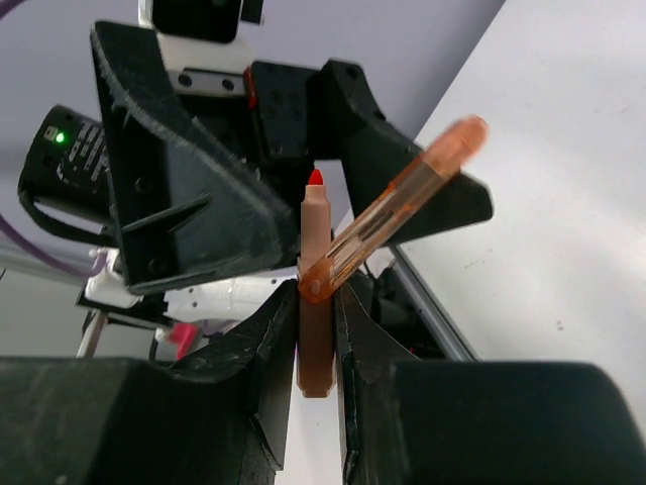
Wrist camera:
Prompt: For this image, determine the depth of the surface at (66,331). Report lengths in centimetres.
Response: About 213.8 cm from the camera.

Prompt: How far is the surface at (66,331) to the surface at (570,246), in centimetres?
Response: It's about 248.6 cm.

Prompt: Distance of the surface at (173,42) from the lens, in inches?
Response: Close to 7.1 in.

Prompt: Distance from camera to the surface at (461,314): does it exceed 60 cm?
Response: no

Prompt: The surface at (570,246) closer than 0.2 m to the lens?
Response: no

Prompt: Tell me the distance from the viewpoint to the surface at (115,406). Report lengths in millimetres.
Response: Estimated at 32 mm.

